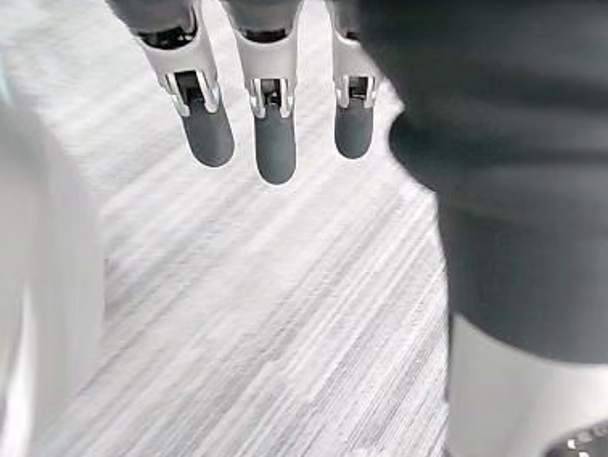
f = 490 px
Ranking pixel column 262, row 243 and pixel column 18, row 7 by depth, the farther comes out as pixel column 262, row 243.
Ranking pixel column 515, row 438 and pixel column 63, row 111 by depth, the farther comes out as pixel column 63, row 111.
Pixel column 86, row 86 appears at a camera distance of 54.8 cm.
The vector from pixel column 63, row 111 to pixel column 86, row 86 has a length of 4.1 cm.
As far as I can tell, pixel column 126, row 185 is 56.0 cm from the camera.
The real-world distance between pixel column 515, row 438 and pixel column 18, row 7 is approximately 62.3 cm.
The distance from the camera to pixel column 155, row 404 is 55.3 cm.
